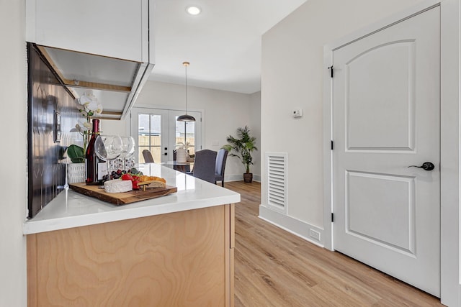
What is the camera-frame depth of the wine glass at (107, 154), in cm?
107.5
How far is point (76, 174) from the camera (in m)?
1.127
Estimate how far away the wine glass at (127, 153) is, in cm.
115.0
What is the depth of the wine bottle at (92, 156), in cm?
107.6
